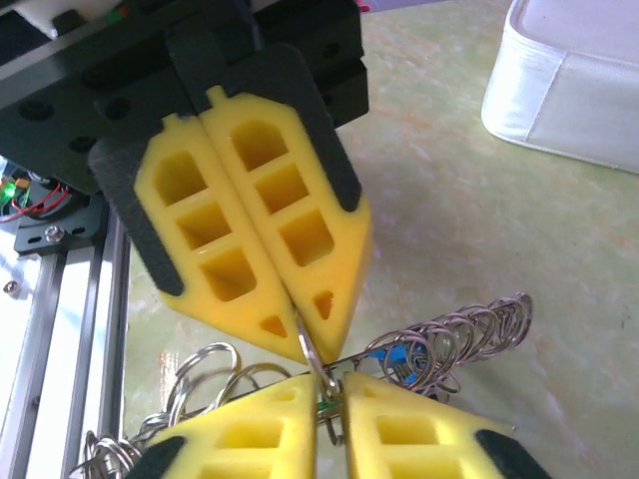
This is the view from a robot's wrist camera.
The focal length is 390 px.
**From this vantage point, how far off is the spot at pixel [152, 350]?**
26.3cm

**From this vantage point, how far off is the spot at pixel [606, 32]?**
30.9cm

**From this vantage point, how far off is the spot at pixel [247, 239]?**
8.6cm

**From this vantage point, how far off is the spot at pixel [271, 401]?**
7.6cm

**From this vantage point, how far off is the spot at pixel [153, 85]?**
9.0cm

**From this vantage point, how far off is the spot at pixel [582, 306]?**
26.8cm

